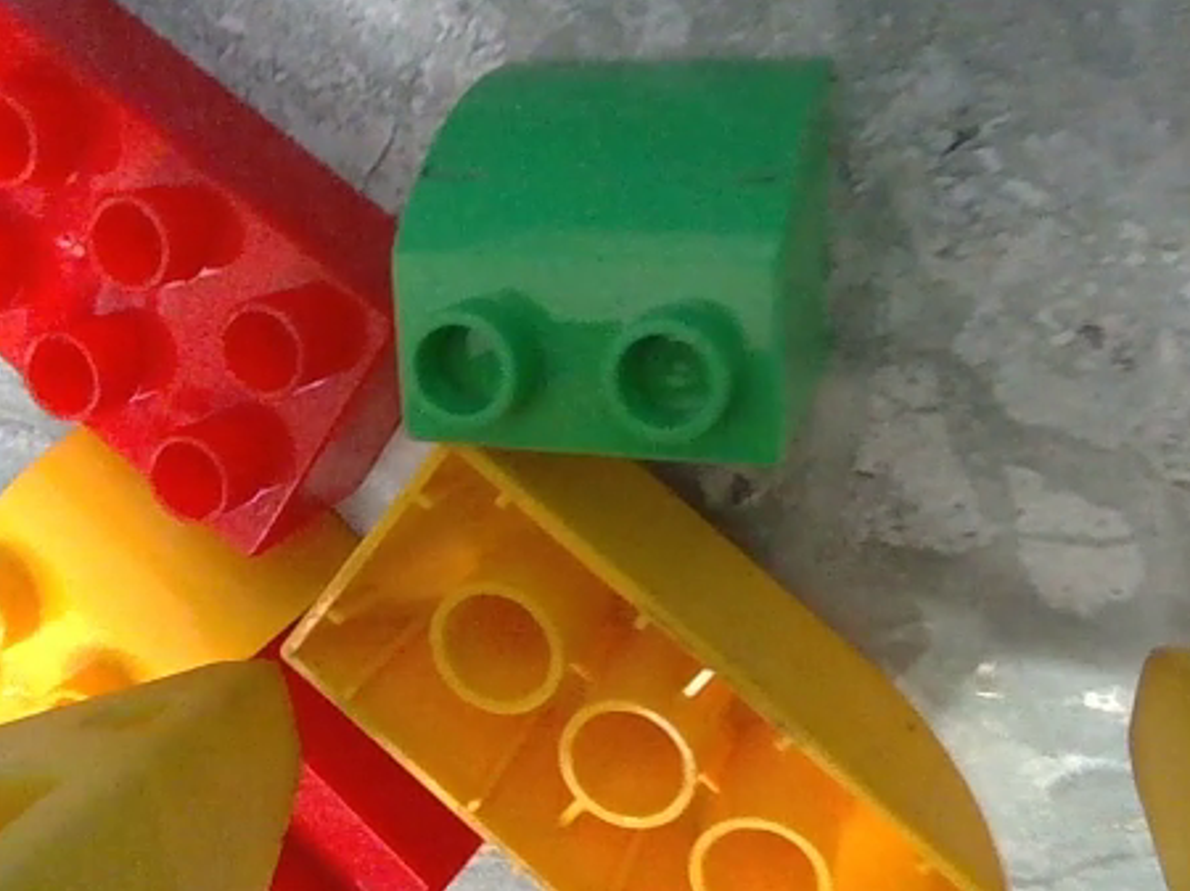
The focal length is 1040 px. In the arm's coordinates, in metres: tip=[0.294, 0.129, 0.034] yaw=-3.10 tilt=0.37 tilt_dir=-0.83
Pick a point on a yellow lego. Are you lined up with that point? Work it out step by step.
Yellow lego: pixel (546, 633)
Where the gripper would land: (716, 706)
Gap right in the picture: about -0.015 m
Gap up in the picture: about 0.008 m
Picture right, in the arm's axes = (cos(yaw), sin(yaw)) = (cos(-3.10), sin(-3.10)) = (-0.999, -0.042)
Picture up, in the arm's axes = (-sin(yaw), cos(yaw)) = (0.042, -0.999)
Move = gap right * picture right + gap up * picture up = -0.015 * (-0.999, -0.042) + 0.008 * (0.042, -0.999) = (0.015, -0.007) m
Target = tip + move = (0.294, 0.129) + (0.015, -0.007) = (0.309, 0.122) m
Length of the move = sqrt(0.015^2 + (-0.007)^2) = 0.017 m
Lined up (within 0.02 m)? 0.017 < 0.02, so yes
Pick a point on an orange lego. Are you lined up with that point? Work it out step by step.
Orange lego: pixel (80, 593)
Where the gripper would land: (716, 706)
Gap right in the picture: about -0.071 m
Gap up in the picture: about 0.004 m
Picture right, in the arm's axes = (cos(yaw), sin(yaw)) = (cos(-3.10), sin(-3.10)) = (-0.999, -0.042)
Picture up, in the arm's axes = (-sin(yaw), cos(yaw)) = (0.042, -0.999)
Move = gap right * picture right + gap up * picture up = -0.071 * (-0.999, -0.042) + 0.004 * (0.042, -0.999) = (0.071, -0.001) m
Target = tip + move = (0.294, 0.129) + (0.071, -0.001) = (0.365, 0.128) m
Length of the move = sqrt(0.071^2 + (-0.001)^2) = 0.071 m
Lined up (within 0.02 m)? 0.071 >= 0.02, so no
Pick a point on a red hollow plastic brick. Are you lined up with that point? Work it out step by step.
Red hollow plastic brick: pixel (70, 194)
Where the gripper would land: (716, 706)
Gap right in the picture: about -0.064 m
Gap up in the picture: about 0.047 m
Picture right, in the arm's axes = (cos(yaw), sin(yaw)) = (cos(-3.10), sin(-3.10)) = (-0.999, -0.042)
Picture up, in the arm's axes = (-sin(yaw), cos(yaw)) = (0.042, -0.999)
Move = gap right * picture right + gap up * picture up = -0.064 * (-0.999, -0.042) + 0.047 * (0.042, -0.999) = (0.066, -0.044) m
Target = tip + move = (0.294, 0.129) + (0.066, -0.044) = (0.360, 0.085) m
Length of the move = sqrt(0.066^2 + (-0.044)^2) = 0.079 m
Lined up (within 0.02 m)? 0.079 >= 0.02, so no
